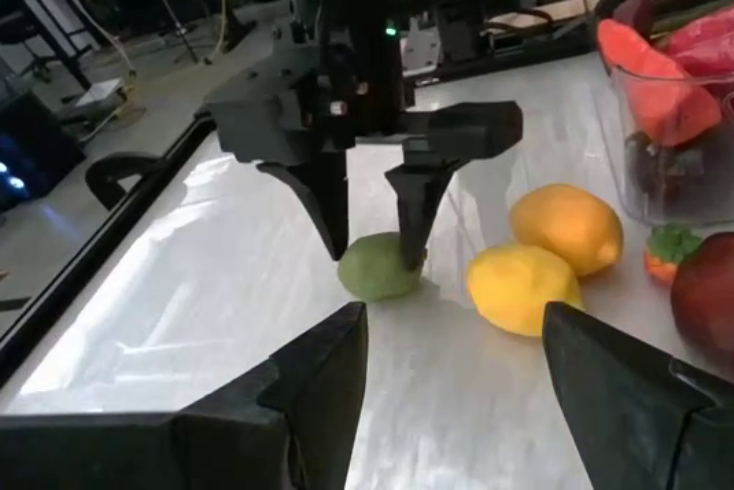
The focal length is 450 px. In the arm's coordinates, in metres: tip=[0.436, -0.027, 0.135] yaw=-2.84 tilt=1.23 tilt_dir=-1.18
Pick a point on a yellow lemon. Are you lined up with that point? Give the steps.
Yellow lemon: at (522, 287)
Where the gripper would land if it went straight down: below the picture
Error right in the picture ≈ 0.025 m
Error up in the picture ≈ 0.091 m
Picture right, in the arm's axes = (cos(yaw), sin(yaw)) = (cos(-2.84), sin(-2.84)) = (-0.955, -0.297)
Picture up, in the arm's axes = (-sin(yaw), cos(yaw)) = (0.297, -0.955)
Move = error right × picture right + error up × picture up = 0.025 × (-0.955, -0.297) + 0.091 × (0.297, -0.955) = (0.003, -0.094) m
New position = tip + move = (0.436, -0.027) + (0.003, -0.094) = (0.439, -0.121) m
Length of the move = √(0.003² + (-0.094)²) = 0.094 m
Lined up (within 0.02 m)? 0.094 ≥ 0.02, so no
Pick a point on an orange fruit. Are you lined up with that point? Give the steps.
Orange fruit: at (570, 225)
Where the gripper would land if it went straight down: below the picture
Error right in the picture ≈ 0.058 m
Error up in the picture ≈ 0.125 m
Picture right, in the arm's axes = (cos(yaw), sin(yaw)) = (cos(-2.84), sin(-2.84)) = (-0.955, -0.297)
Picture up, in the arm's axes = (-sin(yaw), cos(yaw)) = (0.297, -0.955)
Move = error right × picture right + error up × picture up = 0.058 × (-0.955, -0.297) + 0.125 × (0.297, -0.955) = (-0.018, -0.137) m
New position = tip + move = (0.436, -0.027) + (-0.018, -0.137) = (0.418, -0.164) m
Length of the move = √((-0.018)² + (-0.137)²) = 0.138 m
Lined up (within 0.02 m)? 0.138 ≥ 0.02, so no
